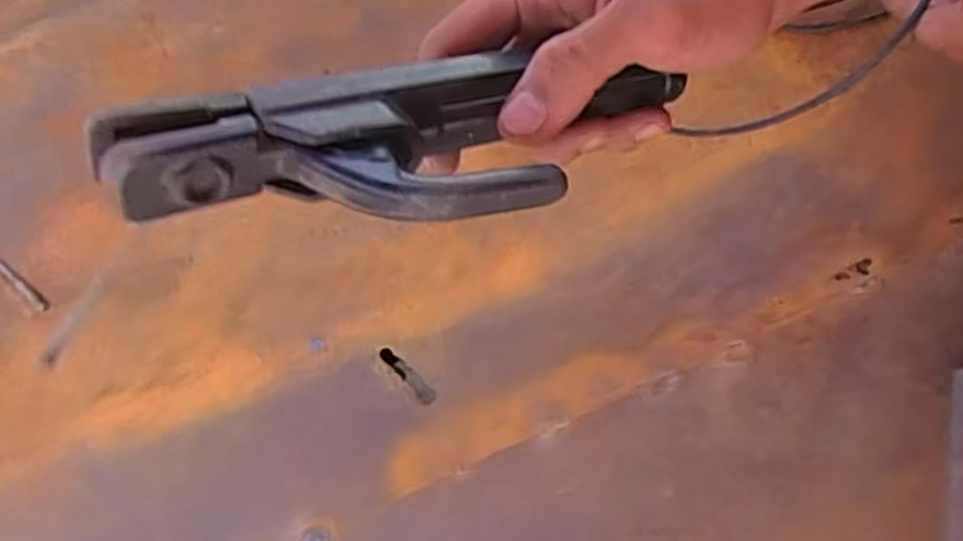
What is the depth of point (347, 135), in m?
0.238
